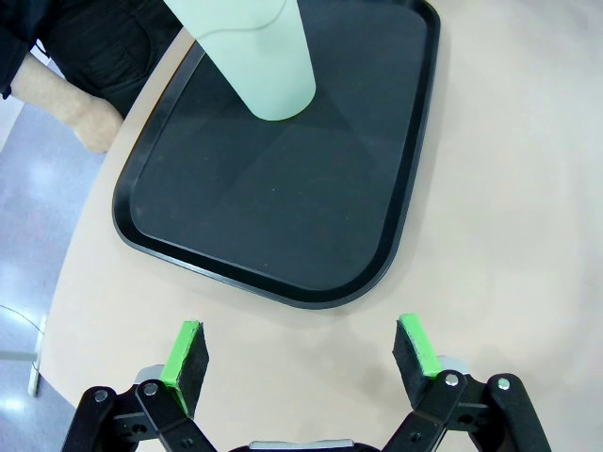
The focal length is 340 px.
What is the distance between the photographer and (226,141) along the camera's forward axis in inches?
11.71

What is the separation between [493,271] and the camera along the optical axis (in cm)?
21.4

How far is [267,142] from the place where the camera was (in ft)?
0.94

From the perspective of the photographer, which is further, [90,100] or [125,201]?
[90,100]

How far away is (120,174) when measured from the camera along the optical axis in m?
0.30

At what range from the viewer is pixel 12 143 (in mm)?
1947

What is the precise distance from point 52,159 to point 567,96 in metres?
2.31

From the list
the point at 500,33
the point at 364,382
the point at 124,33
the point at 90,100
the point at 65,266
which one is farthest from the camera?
the point at 90,100

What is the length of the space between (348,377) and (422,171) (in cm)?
16.1

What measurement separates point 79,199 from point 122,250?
5.110 feet

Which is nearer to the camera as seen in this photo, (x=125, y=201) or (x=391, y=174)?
(x=391, y=174)

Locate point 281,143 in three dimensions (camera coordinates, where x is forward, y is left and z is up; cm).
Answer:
(28.2, 1.7, 7.4)

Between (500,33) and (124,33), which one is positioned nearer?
(500,33)

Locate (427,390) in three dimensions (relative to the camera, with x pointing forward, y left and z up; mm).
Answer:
(95, -40, -50)

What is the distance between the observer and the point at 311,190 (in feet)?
0.86

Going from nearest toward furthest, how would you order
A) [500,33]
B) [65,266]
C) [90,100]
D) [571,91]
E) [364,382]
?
[364,382] < [571,91] < [500,33] < [65,266] < [90,100]

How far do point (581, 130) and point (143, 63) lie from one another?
1.739 ft

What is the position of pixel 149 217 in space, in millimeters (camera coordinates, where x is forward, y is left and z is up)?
(294, 140, 13)

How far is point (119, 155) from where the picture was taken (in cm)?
33.6

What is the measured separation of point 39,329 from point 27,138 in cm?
145.2

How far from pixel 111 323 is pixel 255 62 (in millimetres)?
256

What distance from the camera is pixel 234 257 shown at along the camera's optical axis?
0.857 feet

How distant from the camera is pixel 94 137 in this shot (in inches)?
17.40
